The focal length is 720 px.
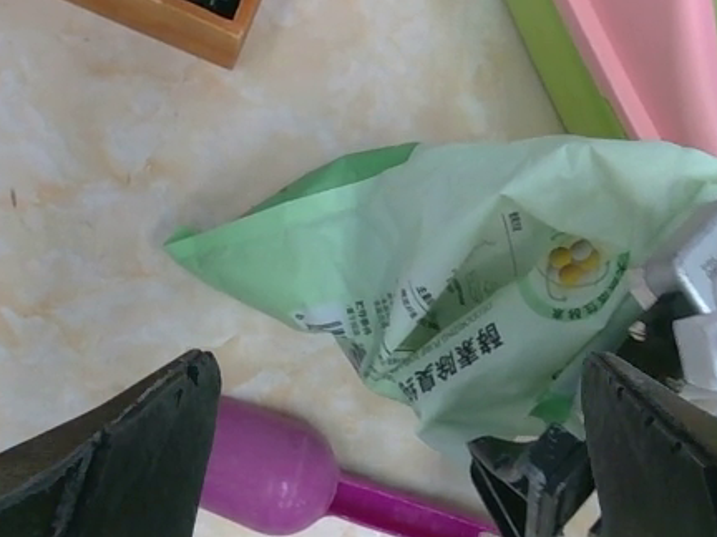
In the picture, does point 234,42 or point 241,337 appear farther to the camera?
point 241,337

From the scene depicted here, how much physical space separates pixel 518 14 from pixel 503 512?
0.292m

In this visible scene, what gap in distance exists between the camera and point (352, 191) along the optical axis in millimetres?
331

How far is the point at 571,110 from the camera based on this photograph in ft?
1.382

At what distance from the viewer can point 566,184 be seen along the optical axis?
23.4 centimetres

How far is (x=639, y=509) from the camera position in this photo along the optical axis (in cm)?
11.2

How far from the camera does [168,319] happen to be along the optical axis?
0.385 meters

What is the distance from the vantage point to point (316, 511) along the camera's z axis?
36.2 cm

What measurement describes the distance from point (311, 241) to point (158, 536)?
23.6 cm

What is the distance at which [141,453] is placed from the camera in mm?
108

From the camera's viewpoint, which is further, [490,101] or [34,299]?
[490,101]

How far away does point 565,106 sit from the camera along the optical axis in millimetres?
431

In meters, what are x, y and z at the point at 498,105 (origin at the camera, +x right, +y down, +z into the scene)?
(0.088, -0.102, 0.444)

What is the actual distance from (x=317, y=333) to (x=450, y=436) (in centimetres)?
10.9

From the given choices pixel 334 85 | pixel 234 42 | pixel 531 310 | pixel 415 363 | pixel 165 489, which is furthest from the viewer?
pixel 334 85

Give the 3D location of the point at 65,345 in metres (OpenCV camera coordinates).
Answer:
(-0.148, 0.039, 0.372)

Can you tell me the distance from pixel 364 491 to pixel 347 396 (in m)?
0.053
